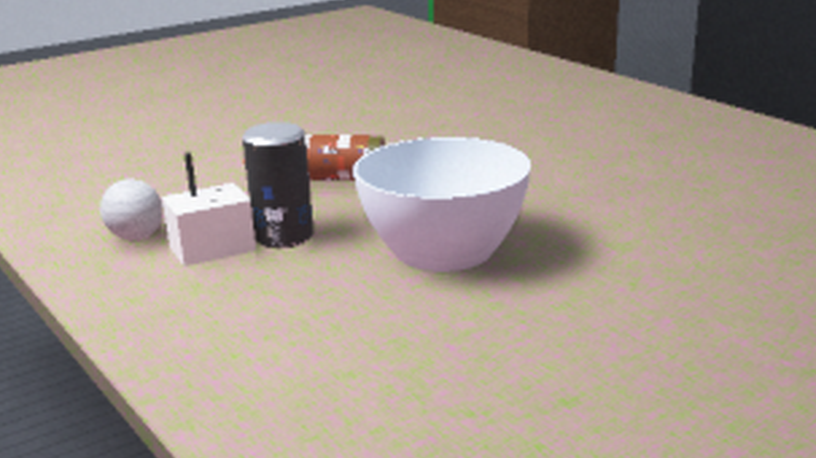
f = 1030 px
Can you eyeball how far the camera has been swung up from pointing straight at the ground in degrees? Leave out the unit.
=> 67
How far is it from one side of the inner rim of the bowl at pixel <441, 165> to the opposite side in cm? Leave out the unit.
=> 17
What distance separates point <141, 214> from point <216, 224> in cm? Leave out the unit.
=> 9
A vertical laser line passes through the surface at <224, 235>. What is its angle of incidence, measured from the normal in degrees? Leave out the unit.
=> 90
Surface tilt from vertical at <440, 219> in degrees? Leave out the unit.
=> 13
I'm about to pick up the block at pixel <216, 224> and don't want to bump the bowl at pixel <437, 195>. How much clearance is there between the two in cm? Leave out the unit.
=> 12
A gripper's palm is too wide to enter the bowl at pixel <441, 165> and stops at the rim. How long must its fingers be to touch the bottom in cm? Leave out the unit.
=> 9
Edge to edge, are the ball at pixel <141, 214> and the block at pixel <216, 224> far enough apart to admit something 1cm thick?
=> yes
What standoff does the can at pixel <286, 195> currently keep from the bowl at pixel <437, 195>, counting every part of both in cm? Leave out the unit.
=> 6
